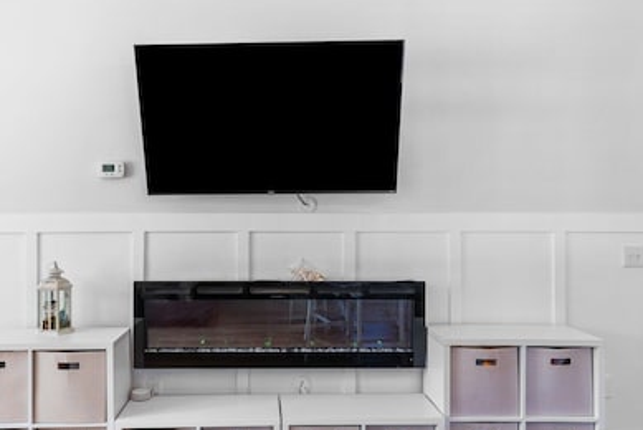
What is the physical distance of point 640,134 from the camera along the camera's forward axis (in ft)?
12.1

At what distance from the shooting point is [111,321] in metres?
3.47

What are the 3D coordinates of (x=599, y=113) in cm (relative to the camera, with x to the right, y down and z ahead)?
(143, -53, 367)

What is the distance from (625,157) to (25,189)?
3.10 metres

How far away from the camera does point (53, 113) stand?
136 inches

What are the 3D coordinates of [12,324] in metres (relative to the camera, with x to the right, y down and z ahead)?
(-1.59, 0.56, 3.43)

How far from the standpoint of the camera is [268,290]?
3405mm

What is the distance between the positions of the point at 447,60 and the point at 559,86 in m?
0.60

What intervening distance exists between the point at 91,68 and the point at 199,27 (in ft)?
1.94

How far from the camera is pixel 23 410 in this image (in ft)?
9.69

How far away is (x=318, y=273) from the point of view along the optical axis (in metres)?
3.47

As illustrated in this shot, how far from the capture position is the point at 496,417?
317 centimetres

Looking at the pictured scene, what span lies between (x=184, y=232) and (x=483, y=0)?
76.8 inches

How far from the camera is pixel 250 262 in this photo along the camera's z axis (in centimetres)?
351

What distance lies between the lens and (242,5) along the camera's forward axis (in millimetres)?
3523

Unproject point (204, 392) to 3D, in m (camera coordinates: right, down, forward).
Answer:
(-0.60, 0.91, 3.47)

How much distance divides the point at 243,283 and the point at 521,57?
1.84 meters

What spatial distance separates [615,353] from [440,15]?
1.98 meters
